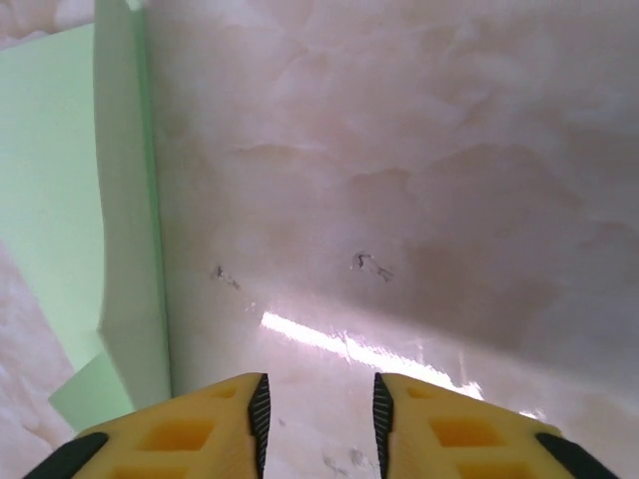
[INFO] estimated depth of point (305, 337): 13.7 cm
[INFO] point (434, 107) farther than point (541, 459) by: 5.5 cm
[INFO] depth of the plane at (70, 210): 15.8 cm
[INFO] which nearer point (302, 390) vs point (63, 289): Point (302, 390)
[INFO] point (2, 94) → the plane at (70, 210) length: 5.6 cm
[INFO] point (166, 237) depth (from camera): 14.8 cm
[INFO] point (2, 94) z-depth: 15.9 cm
